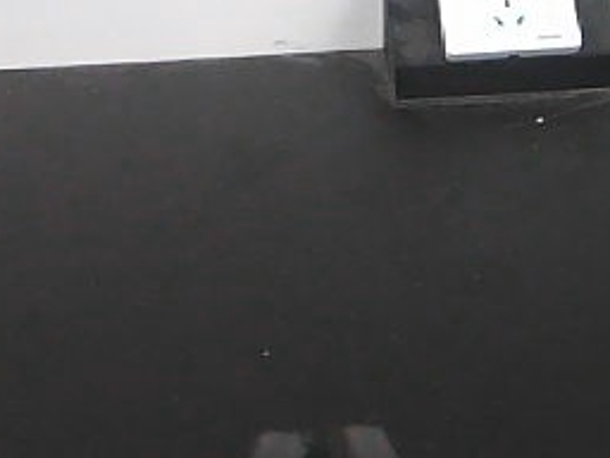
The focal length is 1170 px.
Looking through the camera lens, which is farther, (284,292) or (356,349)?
(284,292)

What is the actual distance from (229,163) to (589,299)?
231 millimetres

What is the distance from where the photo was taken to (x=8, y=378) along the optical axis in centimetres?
50.6

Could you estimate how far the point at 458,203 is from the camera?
0.62 meters

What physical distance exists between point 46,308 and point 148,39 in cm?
30.5

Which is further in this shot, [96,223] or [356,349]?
[96,223]

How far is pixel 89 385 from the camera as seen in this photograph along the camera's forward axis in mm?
498

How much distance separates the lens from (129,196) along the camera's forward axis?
0.64m

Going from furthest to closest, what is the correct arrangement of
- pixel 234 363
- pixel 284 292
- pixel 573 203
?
1. pixel 573 203
2. pixel 284 292
3. pixel 234 363

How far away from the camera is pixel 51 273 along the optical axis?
1.891 feet

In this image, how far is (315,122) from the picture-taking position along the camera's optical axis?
710 mm

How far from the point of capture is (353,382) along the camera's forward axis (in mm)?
490

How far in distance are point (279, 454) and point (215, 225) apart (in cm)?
50.1

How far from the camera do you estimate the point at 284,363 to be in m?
0.50

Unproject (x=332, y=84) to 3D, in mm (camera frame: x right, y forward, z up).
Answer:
(18, 759, 94)

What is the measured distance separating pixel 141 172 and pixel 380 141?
0.14m

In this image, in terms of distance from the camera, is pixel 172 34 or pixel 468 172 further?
pixel 172 34

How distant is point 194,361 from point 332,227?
126 mm

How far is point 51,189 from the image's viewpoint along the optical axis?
652 millimetres

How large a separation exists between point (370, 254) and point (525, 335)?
0.10 meters

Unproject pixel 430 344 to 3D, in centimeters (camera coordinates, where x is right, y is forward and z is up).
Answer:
(5.5, 51.1, -5.0)

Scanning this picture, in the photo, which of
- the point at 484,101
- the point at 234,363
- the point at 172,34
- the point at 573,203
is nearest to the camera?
the point at 234,363

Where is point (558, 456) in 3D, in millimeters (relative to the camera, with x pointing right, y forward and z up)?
(96, 444, -86)
